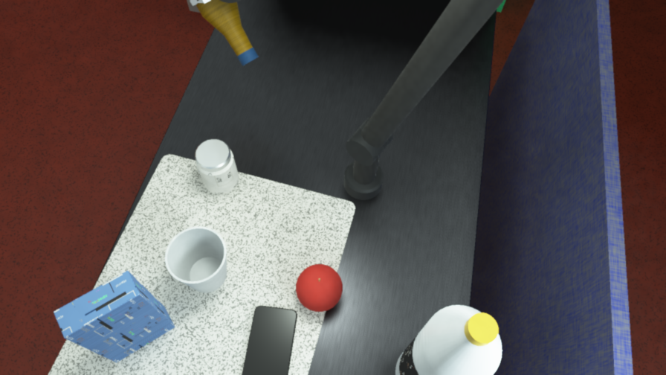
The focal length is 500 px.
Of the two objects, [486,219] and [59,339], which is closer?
[486,219]

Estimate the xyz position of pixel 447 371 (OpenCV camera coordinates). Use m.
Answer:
(0.124, 0.199, 0.539)

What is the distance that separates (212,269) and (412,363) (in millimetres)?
374

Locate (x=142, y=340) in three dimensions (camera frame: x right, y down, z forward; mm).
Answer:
(-288, 231, 751)

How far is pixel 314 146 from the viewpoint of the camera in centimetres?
96.0

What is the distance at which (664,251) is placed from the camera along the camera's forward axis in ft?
5.114

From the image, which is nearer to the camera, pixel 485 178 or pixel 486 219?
pixel 486 219

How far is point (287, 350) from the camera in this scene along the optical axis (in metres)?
0.769

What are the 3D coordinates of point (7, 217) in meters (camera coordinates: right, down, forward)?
(-1.013, 0.094, 1.550)

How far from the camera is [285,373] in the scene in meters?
0.753

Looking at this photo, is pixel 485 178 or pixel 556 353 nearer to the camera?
pixel 556 353

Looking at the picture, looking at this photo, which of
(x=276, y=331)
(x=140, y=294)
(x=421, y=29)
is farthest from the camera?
(x=421, y=29)

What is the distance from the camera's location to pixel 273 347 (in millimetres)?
771

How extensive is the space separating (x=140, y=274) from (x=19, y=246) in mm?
926

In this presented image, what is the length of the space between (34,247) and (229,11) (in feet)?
3.762

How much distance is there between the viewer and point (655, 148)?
5.725ft

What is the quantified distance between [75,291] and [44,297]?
0.284 ft

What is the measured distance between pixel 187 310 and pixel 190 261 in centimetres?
7.9

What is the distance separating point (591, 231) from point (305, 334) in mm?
445

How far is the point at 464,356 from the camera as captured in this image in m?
0.518

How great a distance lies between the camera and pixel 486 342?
19.16 inches

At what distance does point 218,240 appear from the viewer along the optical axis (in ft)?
2.554

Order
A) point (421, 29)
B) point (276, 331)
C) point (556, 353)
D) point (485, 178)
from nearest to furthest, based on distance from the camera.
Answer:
point (556, 353), point (276, 331), point (421, 29), point (485, 178)
